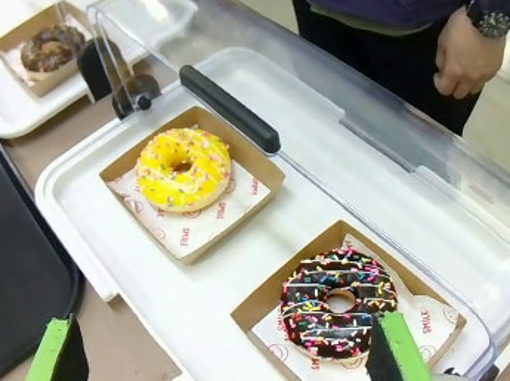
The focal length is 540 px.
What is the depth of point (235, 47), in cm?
63.2
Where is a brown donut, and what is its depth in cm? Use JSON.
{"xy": [55, 45], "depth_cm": 68.1}
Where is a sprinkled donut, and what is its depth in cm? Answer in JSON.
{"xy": [327, 333], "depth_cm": 39.1}
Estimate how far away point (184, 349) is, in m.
0.431
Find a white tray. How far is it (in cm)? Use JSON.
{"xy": [187, 303], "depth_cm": 45.9}
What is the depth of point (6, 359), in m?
0.437
